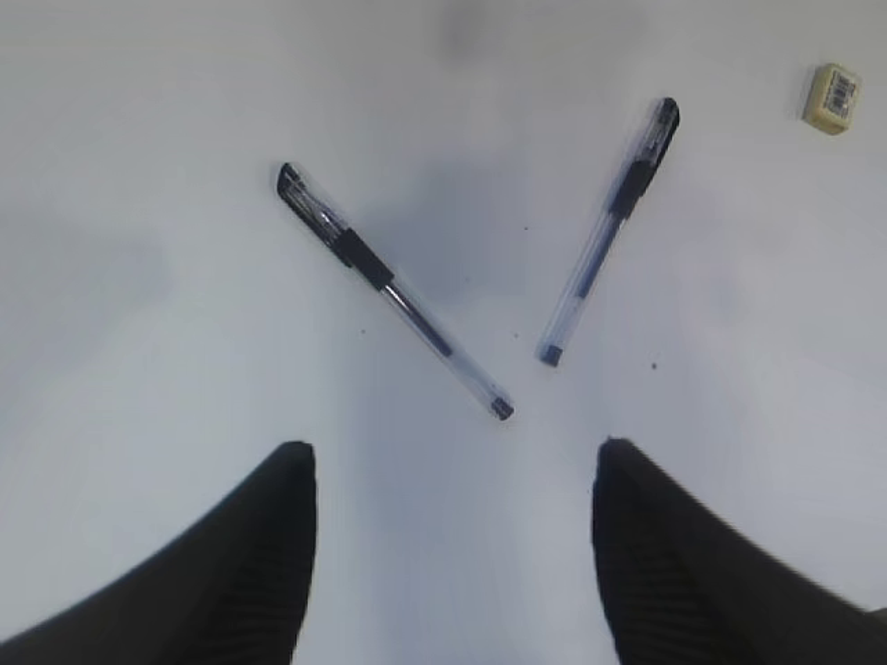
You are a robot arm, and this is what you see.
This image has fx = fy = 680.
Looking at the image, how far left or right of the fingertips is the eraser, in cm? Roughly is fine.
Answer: 20 cm right
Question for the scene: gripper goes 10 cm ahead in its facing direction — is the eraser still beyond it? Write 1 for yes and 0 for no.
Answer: 1
